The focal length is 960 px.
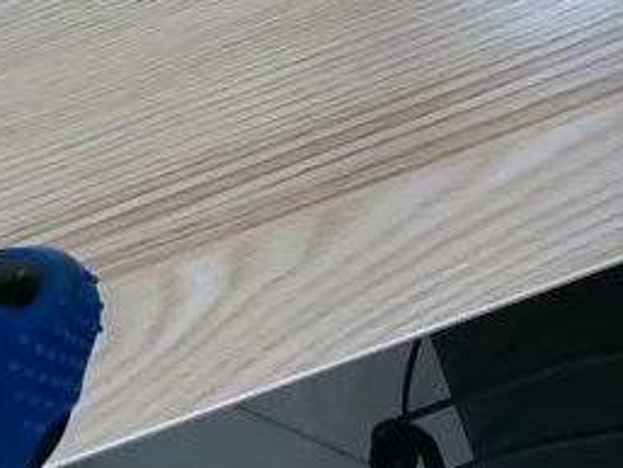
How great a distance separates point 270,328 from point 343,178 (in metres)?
0.039

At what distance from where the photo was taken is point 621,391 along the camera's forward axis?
417mm

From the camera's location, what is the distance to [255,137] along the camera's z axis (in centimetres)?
23.0

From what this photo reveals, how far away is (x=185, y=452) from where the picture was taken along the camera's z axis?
3.126 feet

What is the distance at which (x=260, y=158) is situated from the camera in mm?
229

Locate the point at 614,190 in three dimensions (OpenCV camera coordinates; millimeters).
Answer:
(70, -10, 218)

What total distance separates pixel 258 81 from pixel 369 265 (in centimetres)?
5.2

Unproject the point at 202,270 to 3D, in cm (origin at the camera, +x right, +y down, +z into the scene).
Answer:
(-2.5, 0.9, 22.7)

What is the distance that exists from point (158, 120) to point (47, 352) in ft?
0.448

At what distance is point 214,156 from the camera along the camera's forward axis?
0.231m

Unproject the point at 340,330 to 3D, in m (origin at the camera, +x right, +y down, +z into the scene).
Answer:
(0.007, 0.022, 0.221)

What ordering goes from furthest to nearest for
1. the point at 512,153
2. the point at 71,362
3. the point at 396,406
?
the point at 396,406 > the point at 512,153 > the point at 71,362

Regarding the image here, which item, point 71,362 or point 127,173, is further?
point 127,173

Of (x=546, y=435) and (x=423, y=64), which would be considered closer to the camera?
(x=423, y=64)

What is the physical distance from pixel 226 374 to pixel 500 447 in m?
0.236

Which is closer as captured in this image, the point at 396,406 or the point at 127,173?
the point at 127,173

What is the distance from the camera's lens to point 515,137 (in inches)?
8.76

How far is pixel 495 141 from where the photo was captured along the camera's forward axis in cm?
22.3

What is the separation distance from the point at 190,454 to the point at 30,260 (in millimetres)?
879

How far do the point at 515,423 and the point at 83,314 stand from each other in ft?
1.123

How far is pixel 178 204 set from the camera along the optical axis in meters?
0.230

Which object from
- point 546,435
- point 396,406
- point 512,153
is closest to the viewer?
point 512,153

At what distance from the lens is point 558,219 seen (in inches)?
8.60
